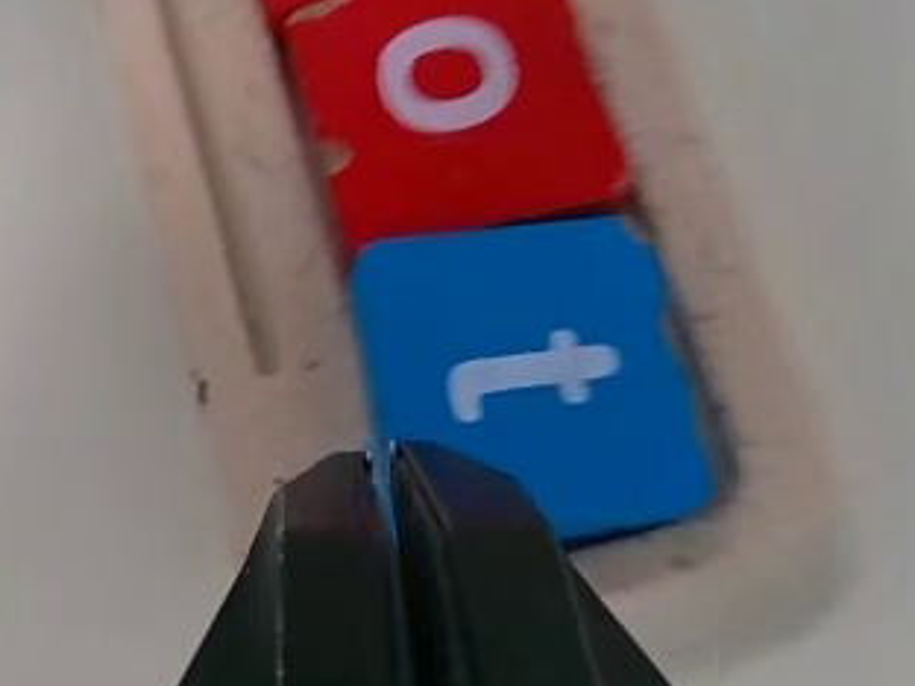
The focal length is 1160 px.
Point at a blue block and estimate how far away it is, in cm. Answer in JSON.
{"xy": [523, 353], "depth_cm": 12.0}
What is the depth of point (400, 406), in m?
0.119
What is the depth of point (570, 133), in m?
0.128
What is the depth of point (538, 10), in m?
0.132
